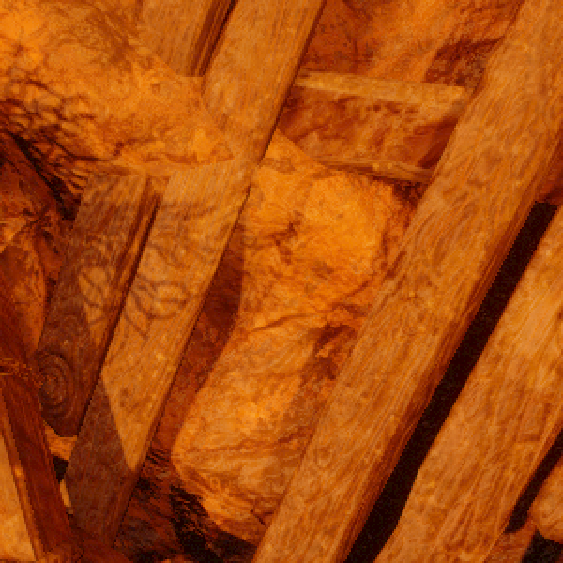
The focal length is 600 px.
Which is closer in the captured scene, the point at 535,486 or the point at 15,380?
the point at 15,380

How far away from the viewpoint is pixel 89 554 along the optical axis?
5.87 feet

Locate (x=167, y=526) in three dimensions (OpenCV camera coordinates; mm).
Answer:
(-437, 943, 2164)

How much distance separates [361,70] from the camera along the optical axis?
1.95 m

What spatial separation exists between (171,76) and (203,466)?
122 cm

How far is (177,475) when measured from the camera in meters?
2.01

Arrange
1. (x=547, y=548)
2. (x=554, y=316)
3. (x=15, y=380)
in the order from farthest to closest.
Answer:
(x=547, y=548) → (x=15, y=380) → (x=554, y=316)

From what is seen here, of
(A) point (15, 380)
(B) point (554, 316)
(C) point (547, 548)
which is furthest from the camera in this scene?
(C) point (547, 548)

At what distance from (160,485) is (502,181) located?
146 cm

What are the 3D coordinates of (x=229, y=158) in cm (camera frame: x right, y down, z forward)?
(-15, -34, 178)

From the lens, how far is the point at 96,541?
6.13ft

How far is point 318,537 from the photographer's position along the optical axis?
167 cm

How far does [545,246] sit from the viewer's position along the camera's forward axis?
1.55m

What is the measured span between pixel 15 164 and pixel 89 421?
2.92 feet

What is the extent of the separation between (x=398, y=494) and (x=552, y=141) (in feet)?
3.58

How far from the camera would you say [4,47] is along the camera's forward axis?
1740 mm

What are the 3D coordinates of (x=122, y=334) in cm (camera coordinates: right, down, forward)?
(-51, 18, 187)

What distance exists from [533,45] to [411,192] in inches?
17.9

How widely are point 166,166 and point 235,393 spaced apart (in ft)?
2.46

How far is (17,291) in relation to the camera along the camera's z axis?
80.4 inches

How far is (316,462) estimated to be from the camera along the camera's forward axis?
1678 mm

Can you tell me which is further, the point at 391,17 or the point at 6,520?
the point at 391,17

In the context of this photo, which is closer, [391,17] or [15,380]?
[15,380]
